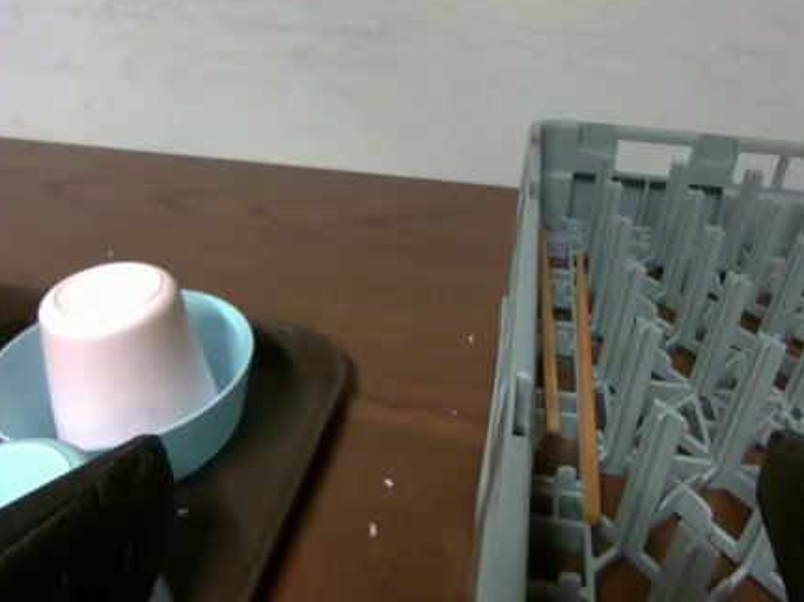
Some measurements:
[request] To get my fingers lined up with the white cup at (124, 353), which way and how far do I move sideways? Roughly is fine. Reply in plain English.
[reply] Close to 0.14 meters to the left.
[request] 0.2 meters forward along the gripper axis — would that still leave it short of the white cup at (124, 353)?
[reply] nope
[request] How far do the fingertips need to slide left or right to match up with the small pale-blue bowl at (12, 390)? Roughly is fine. Reply in plain English.
[reply] For the small pale-blue bowl at (12, 390): 0.20 meters to the left.
